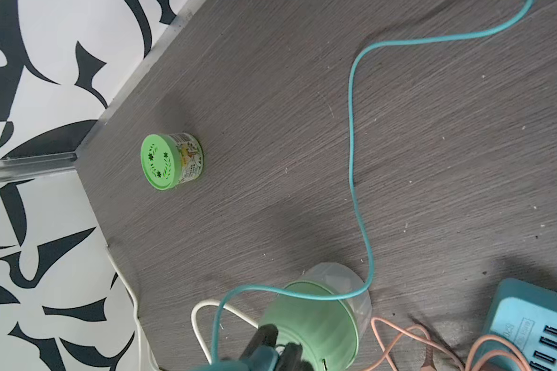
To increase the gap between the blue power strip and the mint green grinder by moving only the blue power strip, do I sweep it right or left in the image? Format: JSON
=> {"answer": "right"}
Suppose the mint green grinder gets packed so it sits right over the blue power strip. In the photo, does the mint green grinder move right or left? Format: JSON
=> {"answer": "right"}
